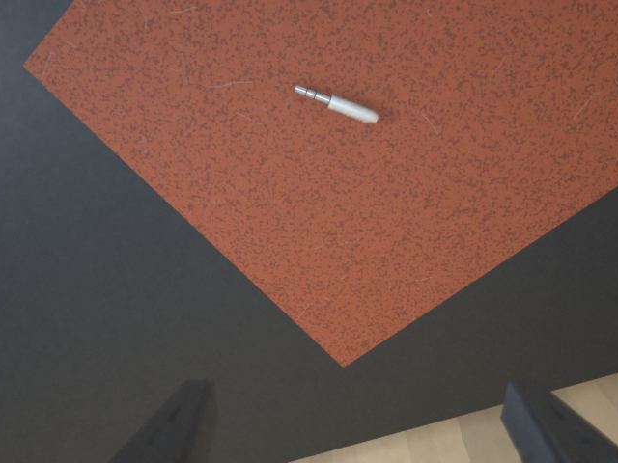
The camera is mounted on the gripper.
Question: Find the distance between the plug at (342, 105) and the camera.
[A] 338 mm [B] 714 mm
Answer: A

Question: Find the distance between point (173, 56) and the camera.
[A] 583 mm [B] 342 mm
Answer: B

Question: Find the distance between point (48, 373) and the camera.
[A] 481 mm [B] 1040 mm
Answer: A

Question: Find the distance between point (154, 93) and the camera.
[A] 354 mm [B] 165 mm [C] 761 mm [D] 1634 mm
Answer: A

Question: Find the distance between point (322, 327) and the camera.
[A] 439 mm [B] 685 mm [C] 1067 mm [D] 1662 mm
Answer: A

